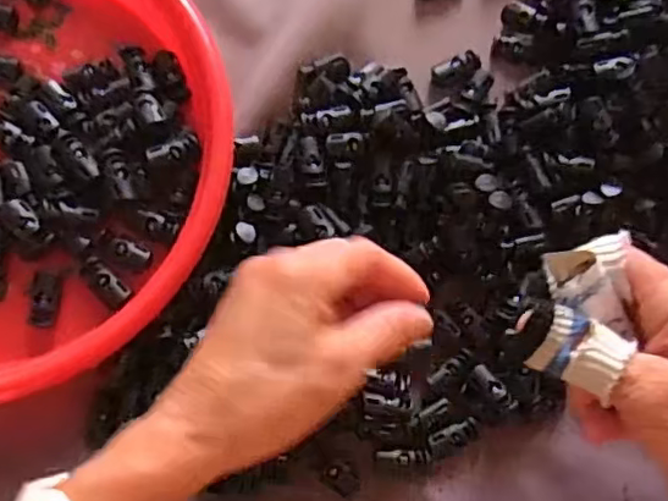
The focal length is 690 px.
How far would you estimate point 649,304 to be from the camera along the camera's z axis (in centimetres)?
25.0

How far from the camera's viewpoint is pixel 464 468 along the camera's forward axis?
1.110 feet

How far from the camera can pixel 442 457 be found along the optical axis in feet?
1.10

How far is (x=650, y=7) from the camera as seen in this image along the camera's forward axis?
1.199 feet

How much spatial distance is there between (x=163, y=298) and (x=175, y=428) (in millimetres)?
102

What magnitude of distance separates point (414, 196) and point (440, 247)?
0.096 ft

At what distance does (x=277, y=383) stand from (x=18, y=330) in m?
0.17

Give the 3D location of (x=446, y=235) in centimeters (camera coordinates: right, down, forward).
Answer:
(5.8, -0.7, 34.9)

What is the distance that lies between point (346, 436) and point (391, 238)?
10.3 centimetres

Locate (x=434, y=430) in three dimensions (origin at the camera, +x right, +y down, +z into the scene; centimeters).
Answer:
(5.1, 9.0, 33.6)

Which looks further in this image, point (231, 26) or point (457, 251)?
point (231, 26)

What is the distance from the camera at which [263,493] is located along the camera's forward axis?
13.31 inches

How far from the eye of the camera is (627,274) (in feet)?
0.84

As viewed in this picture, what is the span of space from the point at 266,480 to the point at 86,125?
0.20 metres

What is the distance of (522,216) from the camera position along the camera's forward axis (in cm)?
34.8

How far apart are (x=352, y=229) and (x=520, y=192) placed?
89 mm

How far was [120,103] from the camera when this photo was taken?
37.0cm

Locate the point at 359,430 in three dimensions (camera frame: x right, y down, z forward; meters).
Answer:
(0.014, 0.090, 0.338)

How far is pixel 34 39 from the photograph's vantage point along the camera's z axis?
0.39 m
